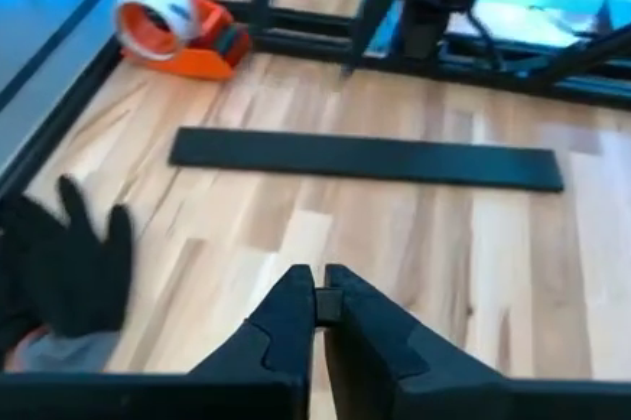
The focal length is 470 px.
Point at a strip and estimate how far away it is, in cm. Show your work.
Pixel: (282, 152)
Edges: (173, 144), (559, 171)
Apparent size = sqrt((559 - 173)**2 + (171 - 144)**2) = 387 px
Real size ~ 40.2 cm
Depth = focal length * real size / apparent size = 470 * 40.2 / 387 = 48.8 cm
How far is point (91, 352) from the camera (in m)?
0.359
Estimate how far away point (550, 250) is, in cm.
42.3
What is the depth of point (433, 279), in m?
0.411
